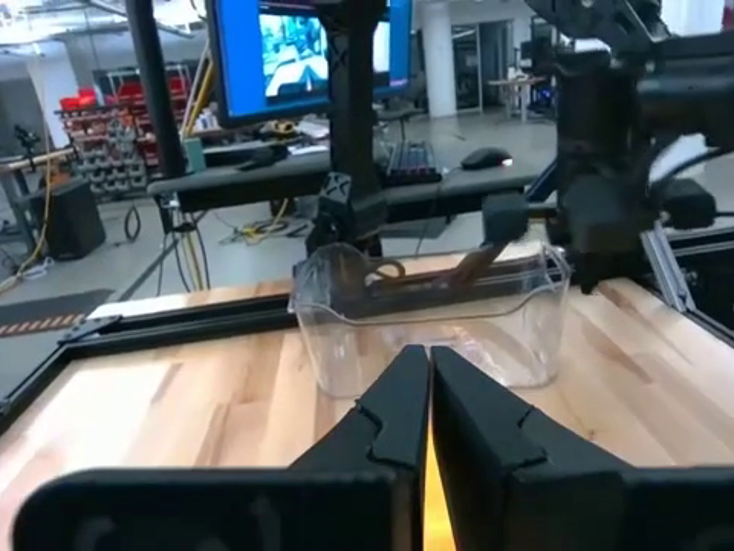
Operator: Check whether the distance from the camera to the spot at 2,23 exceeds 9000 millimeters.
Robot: No.
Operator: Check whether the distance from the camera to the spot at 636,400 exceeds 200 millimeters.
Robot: Yes.
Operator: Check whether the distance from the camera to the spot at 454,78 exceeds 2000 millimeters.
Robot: Yes.
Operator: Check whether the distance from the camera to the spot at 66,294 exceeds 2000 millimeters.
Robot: Yes.
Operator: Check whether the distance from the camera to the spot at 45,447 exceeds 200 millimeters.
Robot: Yes.
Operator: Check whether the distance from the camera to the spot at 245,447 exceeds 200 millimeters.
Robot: Yes.
